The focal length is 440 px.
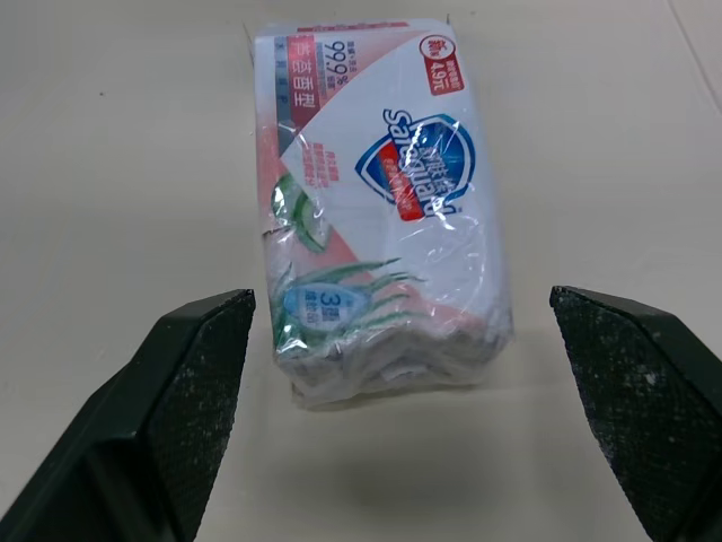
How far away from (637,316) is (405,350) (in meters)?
0.045

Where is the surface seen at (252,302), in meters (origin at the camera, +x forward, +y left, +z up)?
(0.097, 0.024, -0.007)

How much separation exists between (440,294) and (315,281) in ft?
0.088

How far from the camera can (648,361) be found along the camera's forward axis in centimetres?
6.8

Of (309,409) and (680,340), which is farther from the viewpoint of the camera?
(309,409)

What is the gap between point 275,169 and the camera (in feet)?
0.352

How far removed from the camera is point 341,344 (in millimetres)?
90

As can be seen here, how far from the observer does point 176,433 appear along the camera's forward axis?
6.3 centimetres

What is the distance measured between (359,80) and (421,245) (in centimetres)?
5.0

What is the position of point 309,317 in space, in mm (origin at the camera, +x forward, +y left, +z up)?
(92, 11, -9)

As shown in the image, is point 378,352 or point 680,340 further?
point 378,352

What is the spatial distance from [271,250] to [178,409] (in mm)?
44

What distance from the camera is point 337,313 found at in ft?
0.303

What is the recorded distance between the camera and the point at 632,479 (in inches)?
2.85

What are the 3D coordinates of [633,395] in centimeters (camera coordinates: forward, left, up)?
(7.1, -4.4, -2.0)

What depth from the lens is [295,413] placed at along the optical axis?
10.9 centimetres

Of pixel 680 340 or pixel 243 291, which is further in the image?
pixel 243 291

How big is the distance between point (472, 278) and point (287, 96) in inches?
2.64

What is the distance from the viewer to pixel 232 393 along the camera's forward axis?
0.274 feet

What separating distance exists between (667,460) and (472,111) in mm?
86

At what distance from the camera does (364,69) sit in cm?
11.9
